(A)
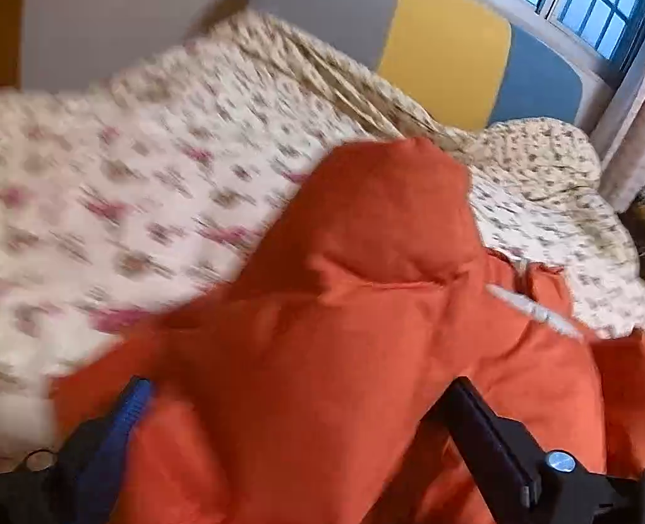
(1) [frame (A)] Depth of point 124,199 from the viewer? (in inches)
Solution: 10.9
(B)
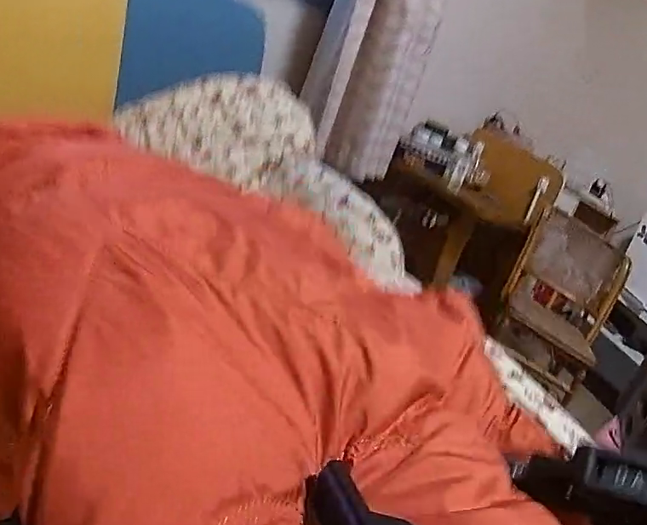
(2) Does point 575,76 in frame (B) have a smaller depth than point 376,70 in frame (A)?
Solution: no
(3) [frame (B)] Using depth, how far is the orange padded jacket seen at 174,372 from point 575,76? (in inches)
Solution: 116.4
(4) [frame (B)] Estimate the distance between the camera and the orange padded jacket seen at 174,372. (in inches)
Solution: 4.2
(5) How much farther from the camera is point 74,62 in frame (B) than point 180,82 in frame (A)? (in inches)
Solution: 14.0
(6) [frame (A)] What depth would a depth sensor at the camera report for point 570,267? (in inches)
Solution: 19.8
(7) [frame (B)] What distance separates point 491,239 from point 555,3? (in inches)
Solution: 52.0
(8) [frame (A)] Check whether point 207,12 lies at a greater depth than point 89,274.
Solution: yes
